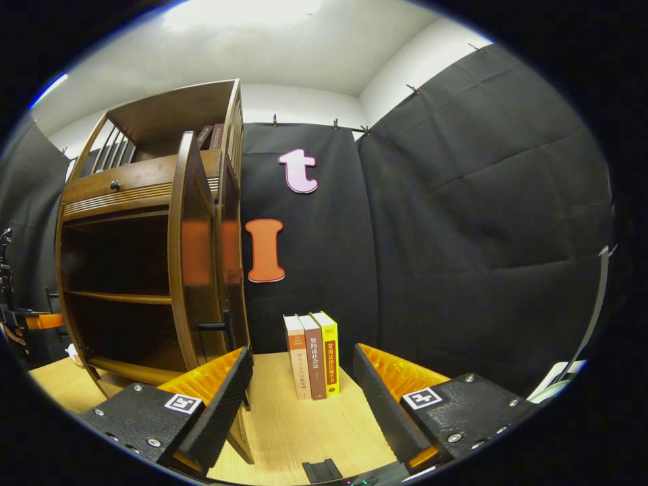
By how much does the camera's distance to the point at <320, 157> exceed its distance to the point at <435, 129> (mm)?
379

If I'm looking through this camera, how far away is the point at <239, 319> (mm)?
590

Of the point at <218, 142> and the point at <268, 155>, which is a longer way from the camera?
point at <268, 155>

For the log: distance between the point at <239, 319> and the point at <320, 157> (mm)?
1011

